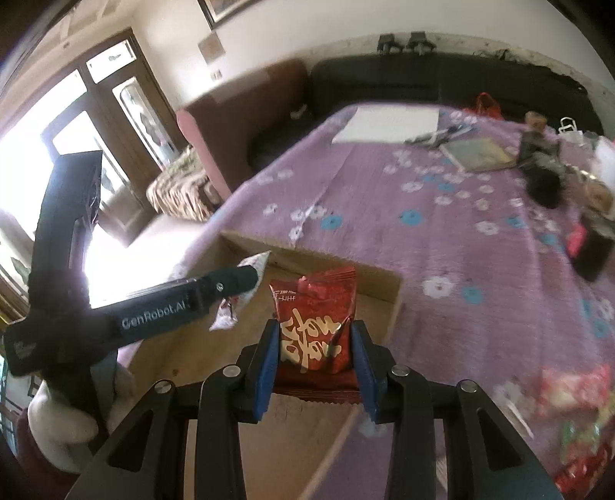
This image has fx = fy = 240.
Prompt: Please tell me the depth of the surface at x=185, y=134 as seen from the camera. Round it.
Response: About 100 cm.

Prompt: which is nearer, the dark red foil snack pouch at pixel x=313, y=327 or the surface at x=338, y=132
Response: The dark red foil snack pouch at pixel x=313, y=327 is nearer the lens.

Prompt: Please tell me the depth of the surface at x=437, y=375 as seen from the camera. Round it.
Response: About 14 cm from the camera.

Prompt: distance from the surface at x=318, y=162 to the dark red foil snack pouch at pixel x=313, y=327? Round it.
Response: About 31 cm.

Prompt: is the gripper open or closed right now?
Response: it's closed around a shiny red packet.

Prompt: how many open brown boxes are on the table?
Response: just one

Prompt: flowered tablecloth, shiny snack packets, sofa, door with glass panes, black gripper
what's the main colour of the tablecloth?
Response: purple

